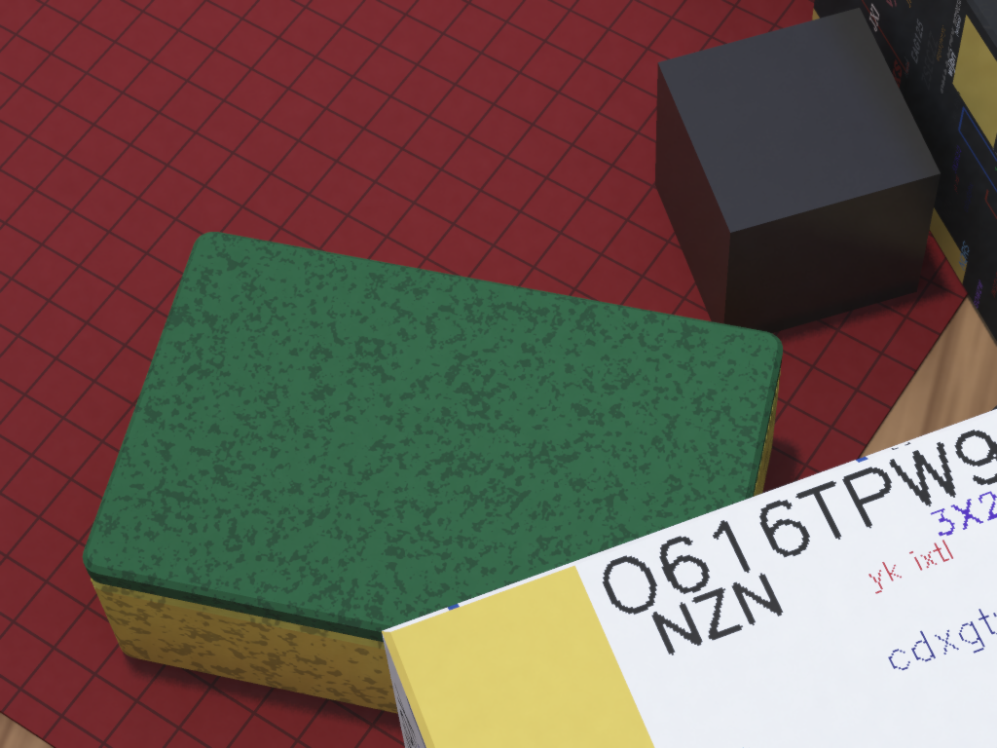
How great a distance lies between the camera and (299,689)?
1.414ft

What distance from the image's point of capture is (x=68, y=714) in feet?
1.43

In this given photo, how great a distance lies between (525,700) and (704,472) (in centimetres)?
16.0

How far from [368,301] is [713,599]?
180 mm

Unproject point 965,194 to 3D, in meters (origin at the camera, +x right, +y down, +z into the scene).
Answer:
(0.087, -0.033, 0.453)

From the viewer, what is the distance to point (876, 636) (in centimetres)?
25.7

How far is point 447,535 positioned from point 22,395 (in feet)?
0.35

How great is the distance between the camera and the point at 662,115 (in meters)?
0.46

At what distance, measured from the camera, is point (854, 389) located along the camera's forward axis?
461 millimetres

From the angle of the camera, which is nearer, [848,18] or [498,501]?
[498,501]

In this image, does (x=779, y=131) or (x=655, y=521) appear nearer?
(x=655, y=521)

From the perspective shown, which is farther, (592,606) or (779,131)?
(779,131)

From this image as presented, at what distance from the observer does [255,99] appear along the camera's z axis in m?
0.50

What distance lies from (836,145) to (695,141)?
0.084 feet

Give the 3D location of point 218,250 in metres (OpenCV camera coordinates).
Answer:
(-0.050, -0.022, 0.437)

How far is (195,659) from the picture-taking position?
43.1cm

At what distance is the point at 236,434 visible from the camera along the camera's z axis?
418mm

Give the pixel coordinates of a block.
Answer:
(793, 174)
